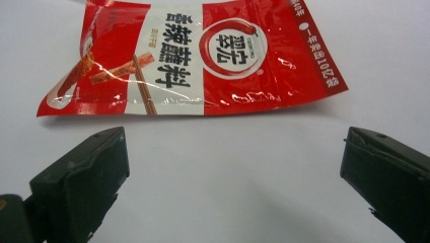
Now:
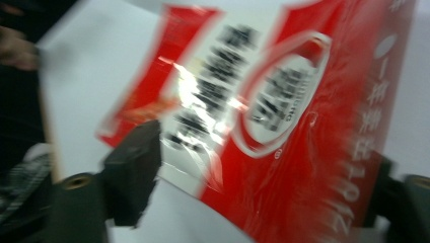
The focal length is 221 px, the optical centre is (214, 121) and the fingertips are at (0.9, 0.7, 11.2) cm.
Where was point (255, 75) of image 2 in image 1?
[205, 39]
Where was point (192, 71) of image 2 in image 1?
[153, 39]
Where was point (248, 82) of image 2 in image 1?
[203, 43]
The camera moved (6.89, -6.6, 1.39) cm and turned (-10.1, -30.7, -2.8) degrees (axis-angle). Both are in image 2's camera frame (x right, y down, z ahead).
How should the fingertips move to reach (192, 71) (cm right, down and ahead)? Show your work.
Same point in image 1: (153, 39)
Lens distortion: small
Corrected for the turn = (153, 39) rotated by (10.1, 30.7, 2.8) degrees = (280, -10)
Disparity in x = 280 − 192 = 88 px
Pixels from centre = 280 − 214 = 66 px
Depth = (focal length × move right − pixels from centre × move ahead) ÷ disparity = (221 × 6.89 − 66 × 1.39) ÷ 88 = (1522.69 − 91.74) ÷ 88 = 1430.95 ÷ 88 = 16.3 cm
Right of the camera = (x − centre x) × depth ÷ focal length = (192 − 214) × 16.3 ÷ 221 = -1.6 cm
Down from the camera = (y − centre y) × depth ÷ focal length = (71 − 121) × 16.3 ÷ 221 = -3.7 cm
Offset = (right, down, depth) − fingertips = (-1.6, -3.7, 16.3) − (0.9, 0.7, 11.2) = (-2.5, -4.4, 5.1) cm
Would closing now pinch that exact spot? no
